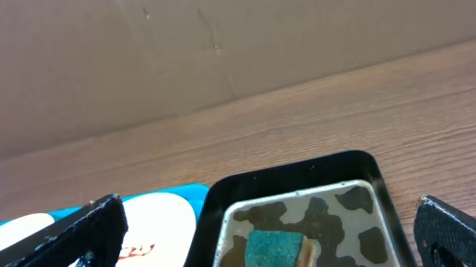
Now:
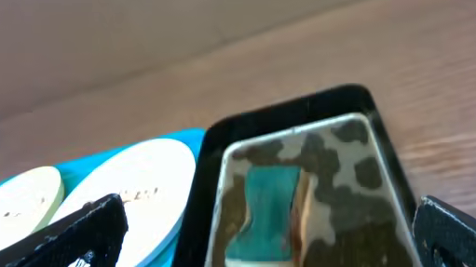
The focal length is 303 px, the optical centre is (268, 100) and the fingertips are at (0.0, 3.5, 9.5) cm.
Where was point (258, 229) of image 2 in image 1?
out of view
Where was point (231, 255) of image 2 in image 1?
out of view
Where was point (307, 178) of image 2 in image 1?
[310, 245]
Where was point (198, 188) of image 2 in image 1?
[197, 249]
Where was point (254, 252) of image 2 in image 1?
out of view
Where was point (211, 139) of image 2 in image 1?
[214, 197]
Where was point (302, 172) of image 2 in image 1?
[304, 239]
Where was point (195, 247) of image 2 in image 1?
out of view
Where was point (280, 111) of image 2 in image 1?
[285, 173]
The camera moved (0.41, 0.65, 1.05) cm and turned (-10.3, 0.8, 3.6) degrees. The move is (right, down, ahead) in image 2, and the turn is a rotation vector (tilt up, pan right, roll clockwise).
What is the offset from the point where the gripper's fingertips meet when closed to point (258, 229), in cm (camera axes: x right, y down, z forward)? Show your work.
Match in image 1: out of view, so can't triangulate
Estimated depth ≈ 24.0 cm
Right of the camera = (x - centre x) · depth / focal length = (258 - 268) · 24.0 / 303 = -0.8 cm
Down from the camera = (y - centre y) · depth / focal length = (229 - 100) · 24.0 / 303 = 10.2 cm
From the fingertips = (right, down, depth) - fingertips = (-0.8, 10.2, 24.0) - (0.0, 3.5, 9.5) = (-0.8, 6.7, 14.5) cm
Between the fingers? no
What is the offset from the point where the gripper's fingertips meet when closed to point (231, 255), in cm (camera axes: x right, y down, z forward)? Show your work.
Match in image 1: out of view, so can't triangulate
Estimated depth ≈ 23.0 cm
Right of the camera = (x - centre x) · depth / focal length = (231 - 268) · 23.0 / 303 = -2.8 cm
Down from the camera = (y - centre y) · depth / focal length = (255 - 100) · 23.0 / 303 = 11.8 cm
From the fingertips = (right, down, depth) - fingertips = (-2.8, 11.8, 23.0) - (0.0, 3.5, 9.5) = (-2.8, 8.3, 13.5) cm
Between the fingers? no
